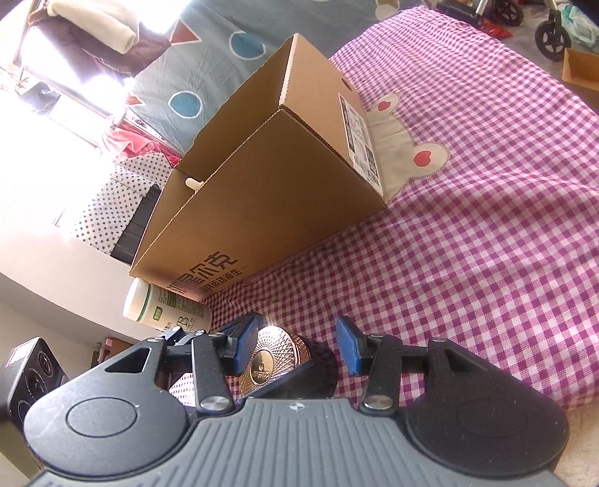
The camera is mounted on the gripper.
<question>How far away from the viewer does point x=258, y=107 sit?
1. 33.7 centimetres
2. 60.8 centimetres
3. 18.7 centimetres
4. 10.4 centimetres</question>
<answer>1</answer>
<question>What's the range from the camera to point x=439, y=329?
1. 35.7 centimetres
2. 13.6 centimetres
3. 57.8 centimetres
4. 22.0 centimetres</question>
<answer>2</answer>
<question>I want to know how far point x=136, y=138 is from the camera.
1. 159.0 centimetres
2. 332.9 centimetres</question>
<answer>1</answer>
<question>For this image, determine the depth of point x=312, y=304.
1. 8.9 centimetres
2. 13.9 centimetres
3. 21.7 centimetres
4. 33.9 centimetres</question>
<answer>3</answer>
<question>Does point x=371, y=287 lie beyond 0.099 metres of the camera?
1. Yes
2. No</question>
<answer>1</answer>
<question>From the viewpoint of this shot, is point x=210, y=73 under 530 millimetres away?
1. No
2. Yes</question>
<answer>1</answer>
